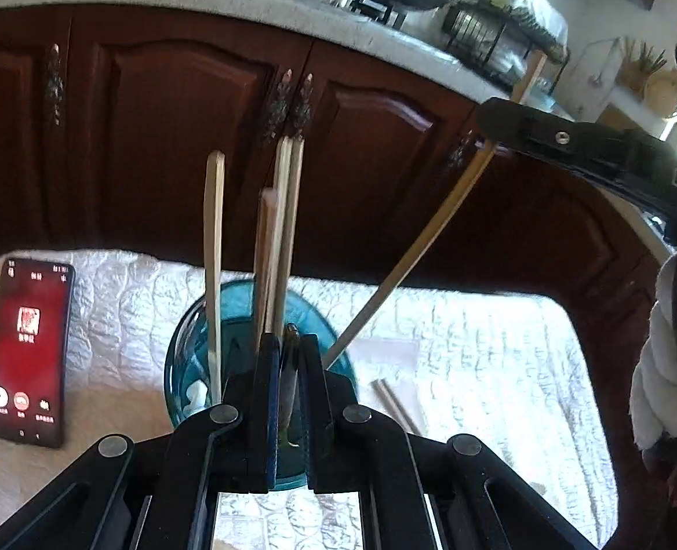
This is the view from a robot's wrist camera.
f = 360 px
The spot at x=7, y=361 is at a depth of 18.9 cm.
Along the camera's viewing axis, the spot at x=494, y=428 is 39.7 cm out.
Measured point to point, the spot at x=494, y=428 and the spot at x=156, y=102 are 70.0 cm apart.
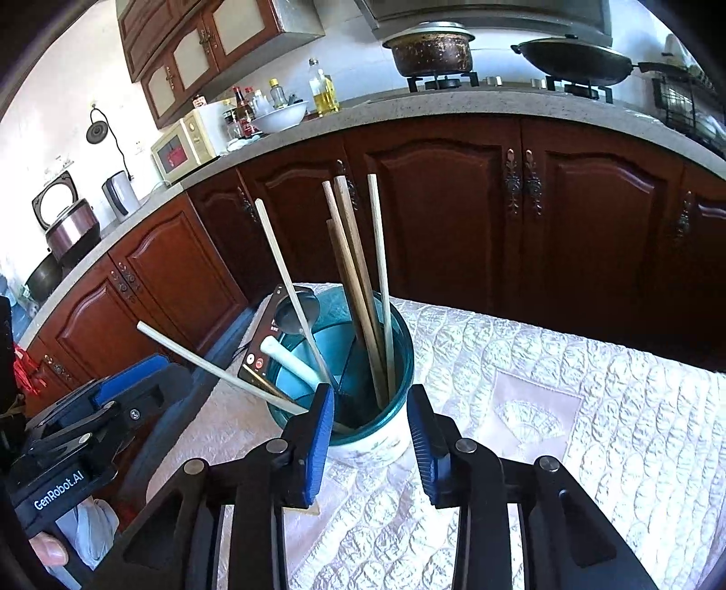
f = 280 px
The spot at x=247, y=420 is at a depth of 33.0 cm.
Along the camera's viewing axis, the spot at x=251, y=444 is 30.3 cm out.
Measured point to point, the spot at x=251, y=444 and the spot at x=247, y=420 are 3.8 cm apart.
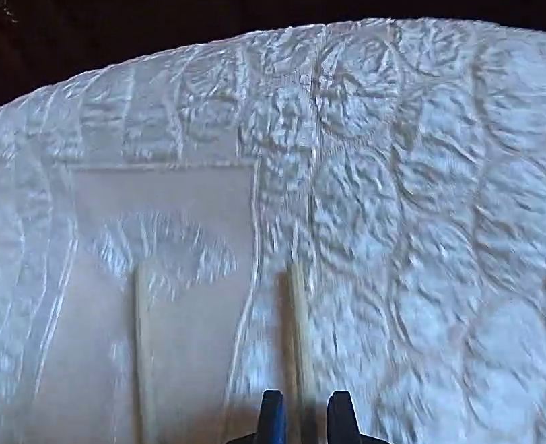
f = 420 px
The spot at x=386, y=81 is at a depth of 13.6 cm.
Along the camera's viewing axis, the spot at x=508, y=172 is 12.2 cm out.
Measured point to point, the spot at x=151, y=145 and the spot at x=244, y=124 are 4.3 cm apart.
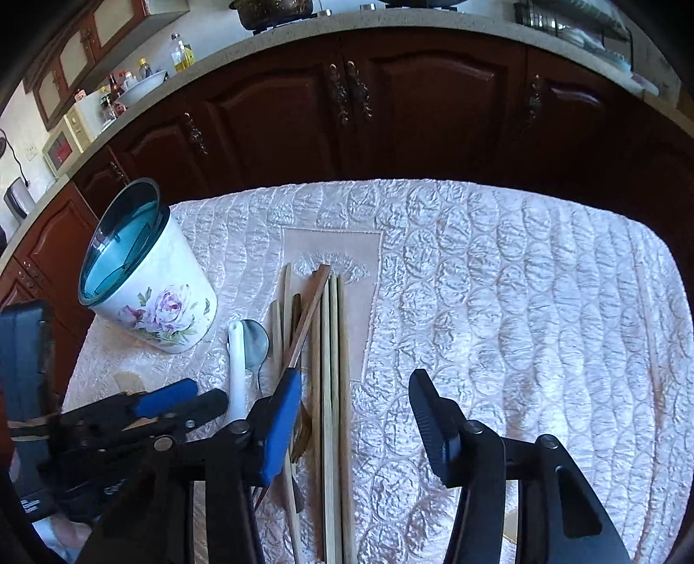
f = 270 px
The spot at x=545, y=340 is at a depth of 17.5 cm.
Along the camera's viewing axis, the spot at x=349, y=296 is 22.8 cm out.
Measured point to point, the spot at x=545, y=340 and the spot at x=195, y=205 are 41.3 cm apart.
